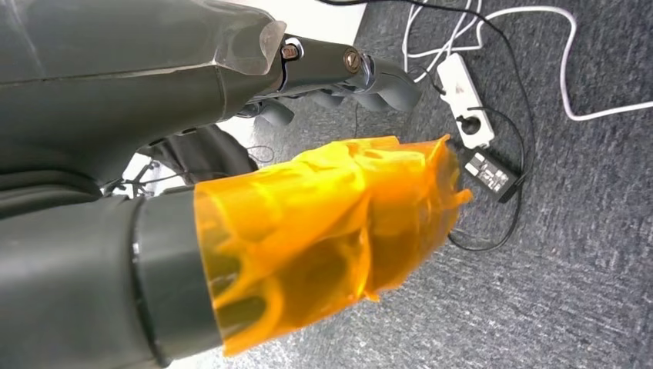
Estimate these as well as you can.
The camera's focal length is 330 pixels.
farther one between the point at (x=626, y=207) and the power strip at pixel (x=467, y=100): the power strip at pixel (x=467, y=100)
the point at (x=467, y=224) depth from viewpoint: 607 millimeters
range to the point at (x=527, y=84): 584 millimeters
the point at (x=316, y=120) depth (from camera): 1087 millimeters
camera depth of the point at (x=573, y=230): 479 millimeters
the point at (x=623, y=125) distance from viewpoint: 463 millimeters
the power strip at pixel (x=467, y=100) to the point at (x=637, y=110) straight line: 246 millimeters
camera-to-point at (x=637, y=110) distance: 456 millimeters
